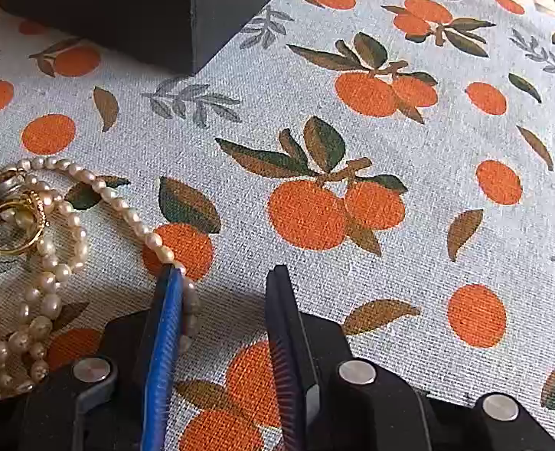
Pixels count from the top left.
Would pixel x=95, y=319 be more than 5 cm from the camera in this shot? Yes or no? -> yes
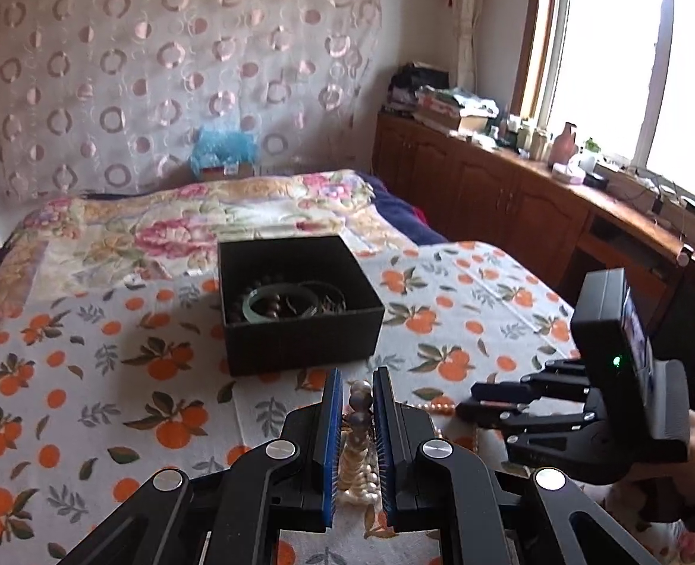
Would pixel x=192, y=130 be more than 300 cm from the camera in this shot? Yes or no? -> no
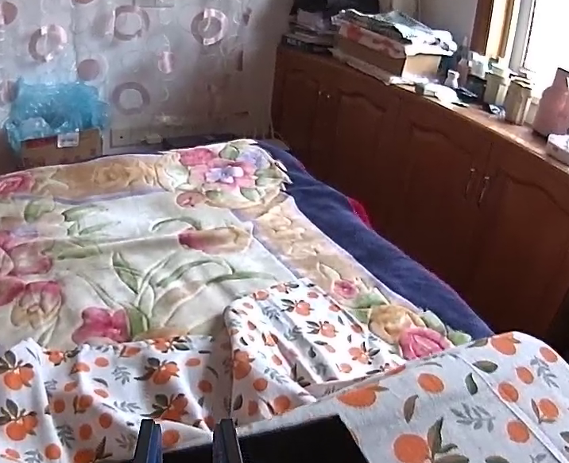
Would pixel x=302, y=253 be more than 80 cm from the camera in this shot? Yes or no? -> yes
